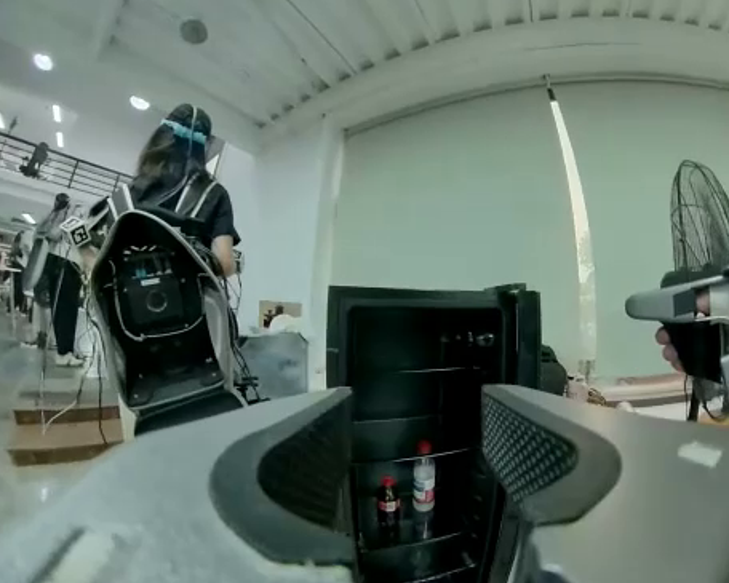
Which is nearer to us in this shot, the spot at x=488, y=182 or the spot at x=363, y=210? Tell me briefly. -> The spot at x=488, y=182 is closer.
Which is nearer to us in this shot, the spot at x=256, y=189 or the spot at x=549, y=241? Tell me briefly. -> The spot at x=549, y=241 is closer.
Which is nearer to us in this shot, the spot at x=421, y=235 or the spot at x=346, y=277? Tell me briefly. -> The spot at x=421, y=235 is closer.
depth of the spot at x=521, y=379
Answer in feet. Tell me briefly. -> Its depth is about 1.3 feet.
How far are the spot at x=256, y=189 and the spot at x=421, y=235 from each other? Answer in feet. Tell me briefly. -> Close to 6.1 feet.
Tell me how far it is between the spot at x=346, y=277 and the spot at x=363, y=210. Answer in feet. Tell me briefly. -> approx 1.8 feet
